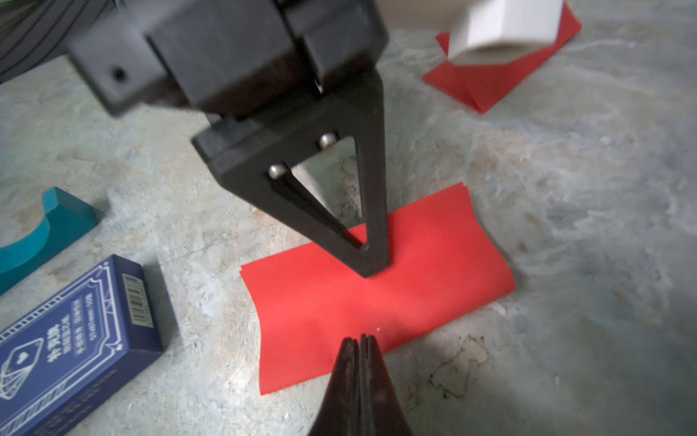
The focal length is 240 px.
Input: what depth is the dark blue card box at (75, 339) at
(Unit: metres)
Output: 0.116 metres
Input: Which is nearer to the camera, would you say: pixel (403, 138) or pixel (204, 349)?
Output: pixel (204, 349)
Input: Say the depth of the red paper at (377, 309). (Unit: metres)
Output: 0.116 metres
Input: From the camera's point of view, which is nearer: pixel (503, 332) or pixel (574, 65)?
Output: pixel (503, 332)
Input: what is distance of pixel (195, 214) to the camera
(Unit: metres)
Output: 0.169 metres
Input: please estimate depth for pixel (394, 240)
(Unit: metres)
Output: 0.128 metres
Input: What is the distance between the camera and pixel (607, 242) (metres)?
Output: 0.114 metres
